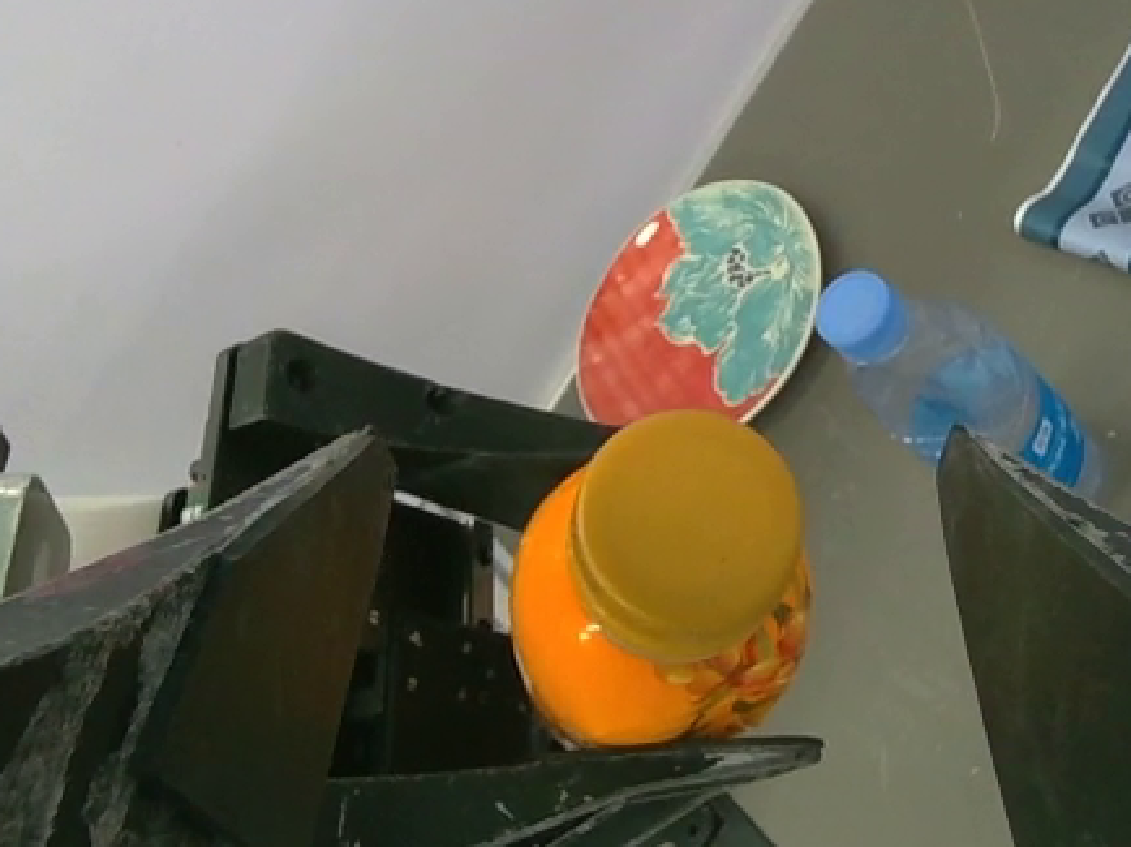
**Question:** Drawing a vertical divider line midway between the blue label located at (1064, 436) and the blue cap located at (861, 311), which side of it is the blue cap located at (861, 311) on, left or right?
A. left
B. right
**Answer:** A

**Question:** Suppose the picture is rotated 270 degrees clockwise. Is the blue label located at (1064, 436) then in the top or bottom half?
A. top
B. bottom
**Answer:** A

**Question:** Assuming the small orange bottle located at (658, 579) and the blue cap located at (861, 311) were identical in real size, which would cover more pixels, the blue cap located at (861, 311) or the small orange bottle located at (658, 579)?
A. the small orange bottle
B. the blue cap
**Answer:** A

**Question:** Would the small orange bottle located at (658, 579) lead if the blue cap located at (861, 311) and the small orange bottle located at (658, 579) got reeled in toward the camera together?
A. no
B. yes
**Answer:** B

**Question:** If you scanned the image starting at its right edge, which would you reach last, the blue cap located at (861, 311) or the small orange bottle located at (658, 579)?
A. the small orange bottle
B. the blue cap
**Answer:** A

